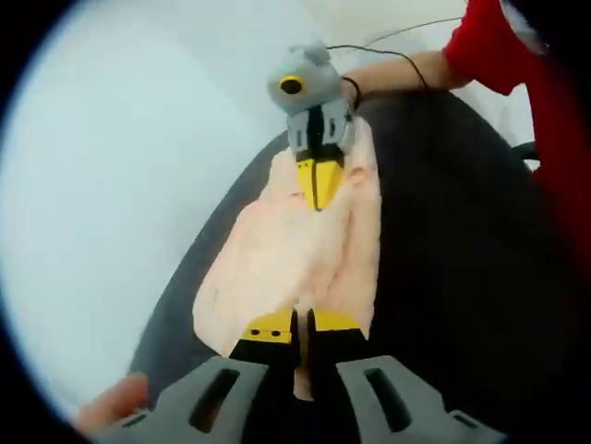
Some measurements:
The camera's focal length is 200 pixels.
(1) What depth does the camera see the point at <184, 163> at?
Solution: 534 millimeters
(2) Give me the depth of the point at <339, 185>.
Solution: 193 millimeters
(3) what is the distance from camera to the point at <209, 239> minus the distance to the point at <311, 103>
Solution: 230 millimeters
(4) What distance is there between the point at <184, 163> and the point at <209, 239>?
Solution: 304 millimeters
(5) The point at <439, 208> or the point at <275, 116>: which one is farther away from the camera?
Solution: the point at <275, 116>
